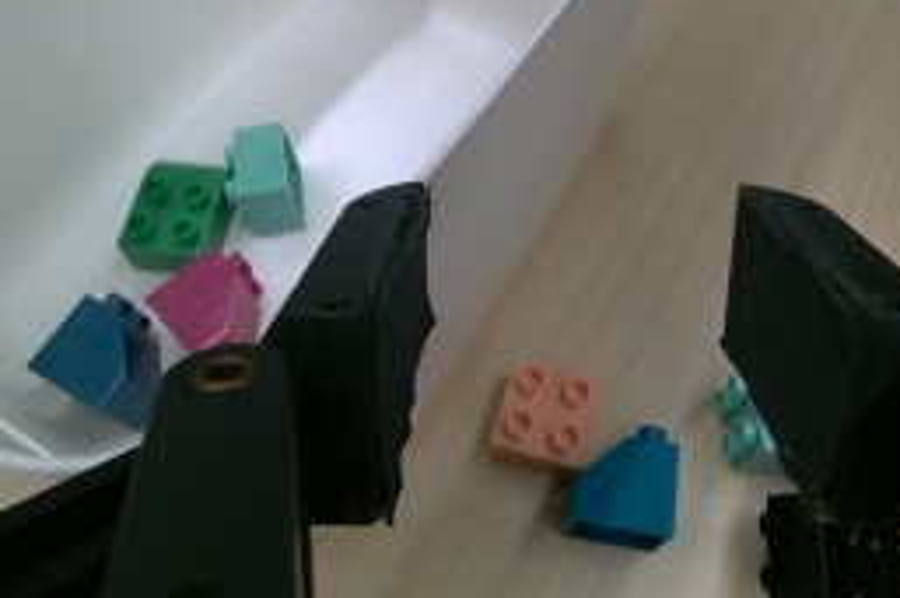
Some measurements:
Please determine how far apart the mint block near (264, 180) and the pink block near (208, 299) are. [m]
About 0.049 meters apart.

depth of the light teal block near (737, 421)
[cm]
25.9 centimeters, roughly.

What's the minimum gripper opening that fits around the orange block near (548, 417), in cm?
Around 3.0 centimeters, I'd say.

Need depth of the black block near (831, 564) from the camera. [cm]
Estimated at 22.3 centimeters.

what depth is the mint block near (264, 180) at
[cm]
28.0 centimeters or so.

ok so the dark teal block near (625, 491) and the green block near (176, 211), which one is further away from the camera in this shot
My answer is the green block.

